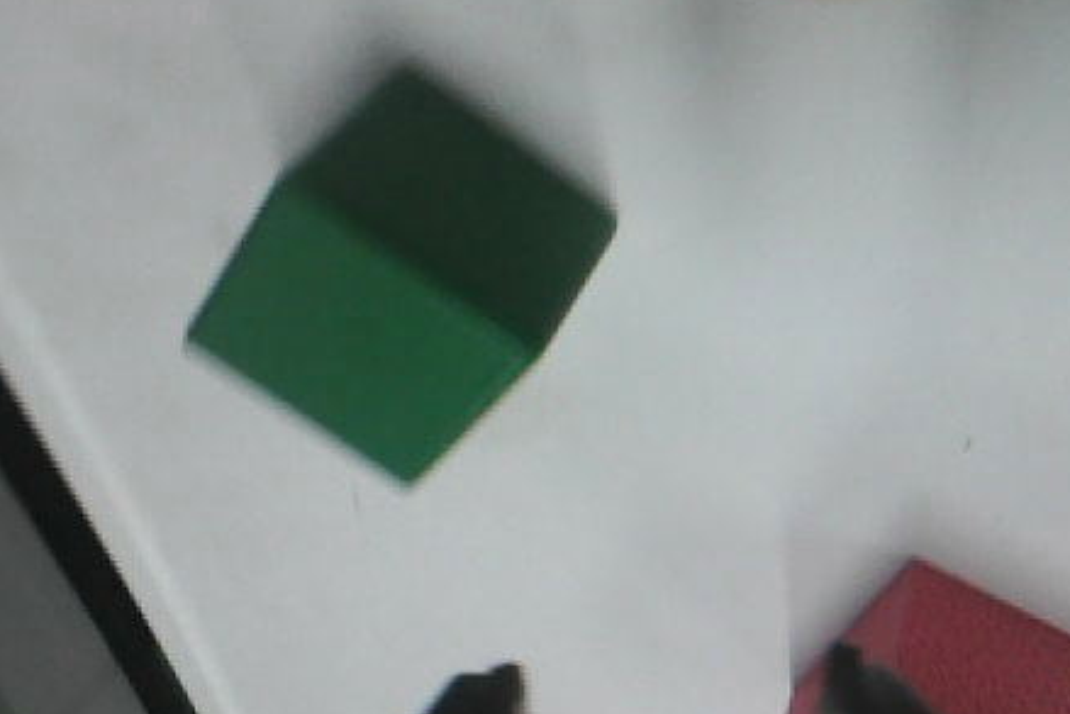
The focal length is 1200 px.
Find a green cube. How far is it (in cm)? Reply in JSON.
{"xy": [418, 261], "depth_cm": 17.9}
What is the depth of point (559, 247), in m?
0.20
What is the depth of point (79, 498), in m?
0.32
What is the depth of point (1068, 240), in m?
0.20
